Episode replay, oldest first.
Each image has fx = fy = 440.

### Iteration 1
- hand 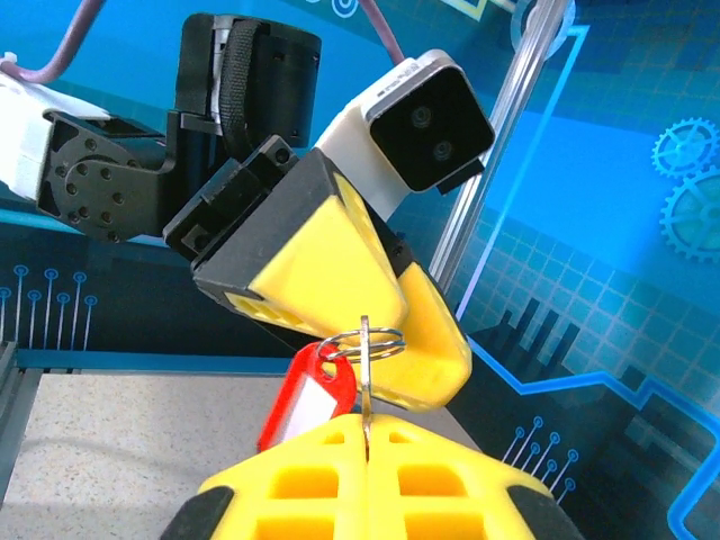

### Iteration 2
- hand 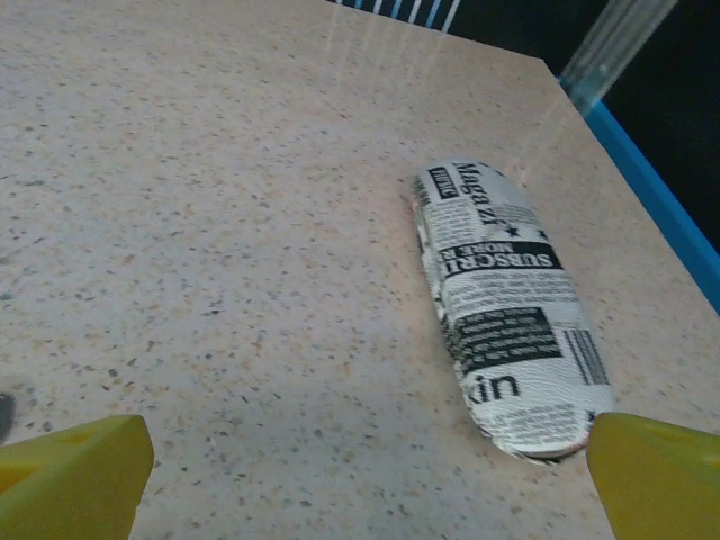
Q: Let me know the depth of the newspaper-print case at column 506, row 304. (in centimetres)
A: Roughly 18.3 centimeters from the viewpoint.
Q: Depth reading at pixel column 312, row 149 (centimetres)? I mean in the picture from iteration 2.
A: It's about 26.8 centimeters away.
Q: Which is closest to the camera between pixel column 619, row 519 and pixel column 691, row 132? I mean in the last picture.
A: It's pixel column 619, row 519.
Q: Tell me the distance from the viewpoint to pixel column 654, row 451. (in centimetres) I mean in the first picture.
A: Maybe 57.4 centimeters.
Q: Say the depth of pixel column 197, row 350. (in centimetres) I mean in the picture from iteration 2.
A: Somewhere near 17.1 centimeters.
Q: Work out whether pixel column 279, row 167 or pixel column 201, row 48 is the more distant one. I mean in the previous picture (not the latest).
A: pixel column 201, row 48
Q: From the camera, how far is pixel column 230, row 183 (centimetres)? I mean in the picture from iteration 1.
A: It's roughly 16.2 centimeters from the lens.
